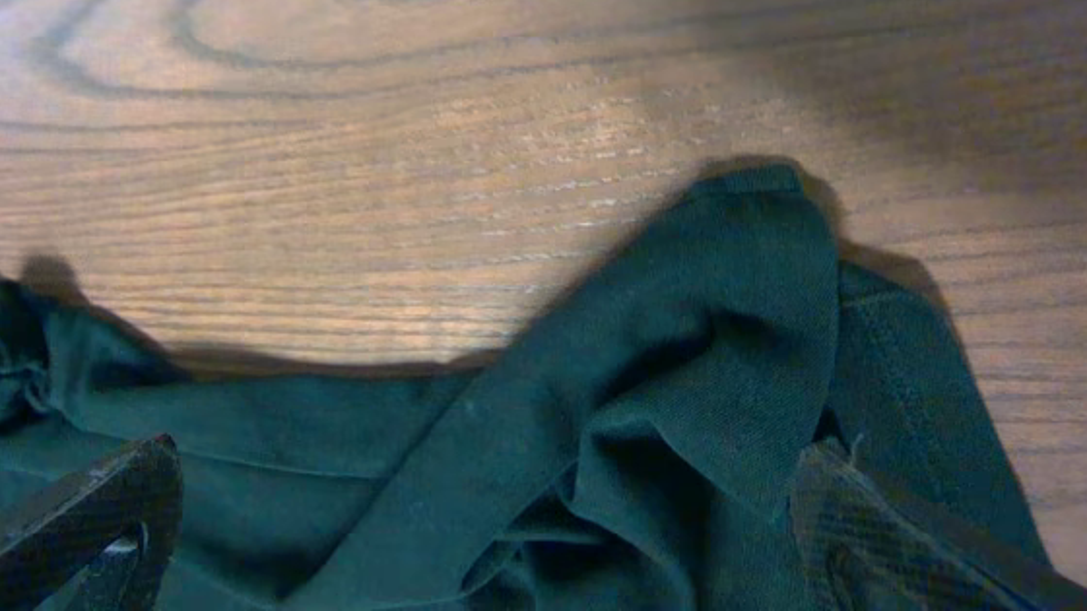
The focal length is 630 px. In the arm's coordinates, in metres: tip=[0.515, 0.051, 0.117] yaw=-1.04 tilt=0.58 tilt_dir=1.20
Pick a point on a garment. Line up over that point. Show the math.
Garment: pixel (563, 478)
Spot straight below the gripper: (615, 383)
Offset right in the picture ≈ -0.017 m
Offset up in the picture ≈ -0.033 m
Picture right, in the arm's axes = (cos(yaw), sin(yaw)) = (cos(-1.04), sin(-1.04)) = (0.506, -0.862)
Picture up, in the arm's axes = (-sin(yaw), cos(yaw)) = (0.862, 0.506)
Move = offset right × picture right + offset up × picture up = -0.017 × (0.506, -0.862) + (-0.033) × (0.862, 0.506) = (-0.037, -0.002) m
Target = tip + move = (0.515, 0.051) + (-0.037, -0.002) = (0.478, 0.049) m
Length of the move = √((-0.037)² + (-0.002)²) = 0.037 m
Lined up before the move (within 0.02 m)? 0.037 ≥ 0.02, so no
